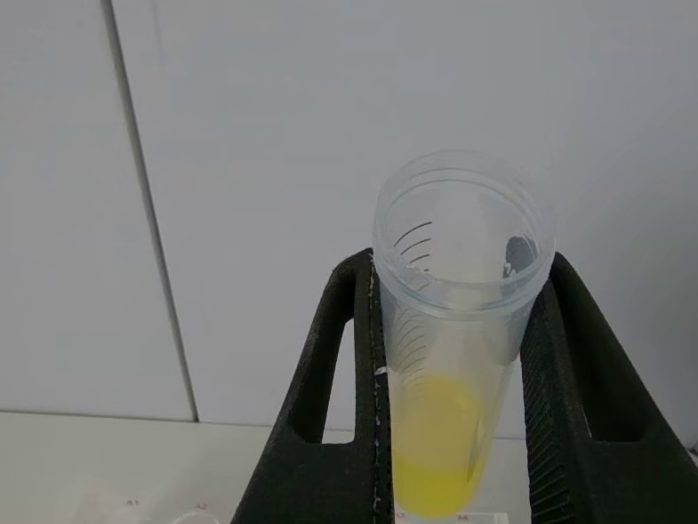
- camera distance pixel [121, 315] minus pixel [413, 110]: 100 mm.
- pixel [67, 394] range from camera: 435 mm.
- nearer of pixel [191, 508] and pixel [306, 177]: Pixel [306, 177].
